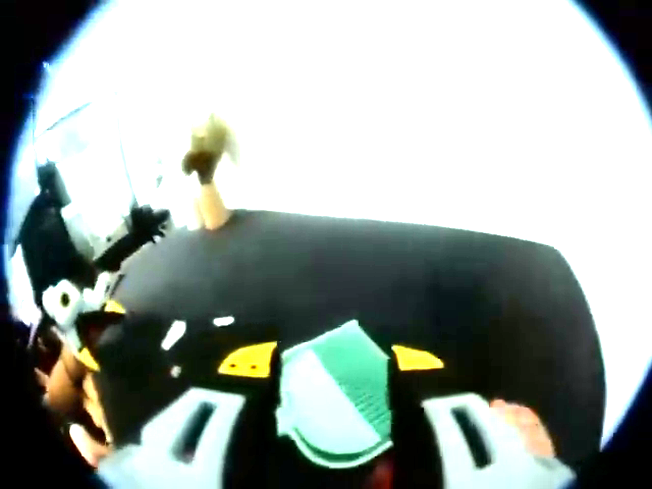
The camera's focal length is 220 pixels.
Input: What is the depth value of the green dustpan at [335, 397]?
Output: 6.2 inches
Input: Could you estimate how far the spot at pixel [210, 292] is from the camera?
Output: 12.8 inches
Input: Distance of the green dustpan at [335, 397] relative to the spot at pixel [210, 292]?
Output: 11.1 inches
